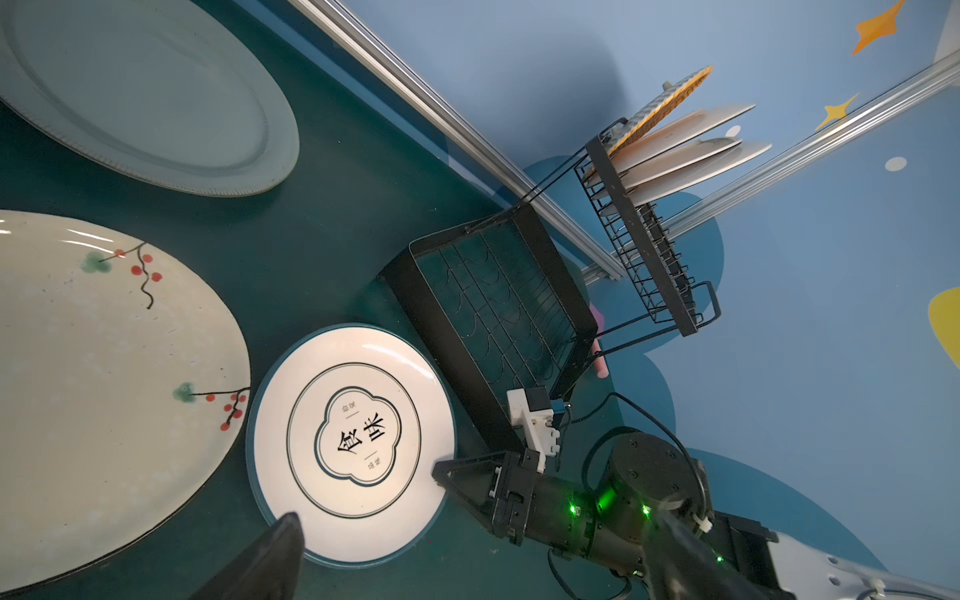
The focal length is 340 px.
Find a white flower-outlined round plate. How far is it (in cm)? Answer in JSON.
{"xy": [351, 417], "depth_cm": 31.0}
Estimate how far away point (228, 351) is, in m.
0.25
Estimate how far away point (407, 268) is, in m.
0.36
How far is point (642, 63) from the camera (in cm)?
53.1
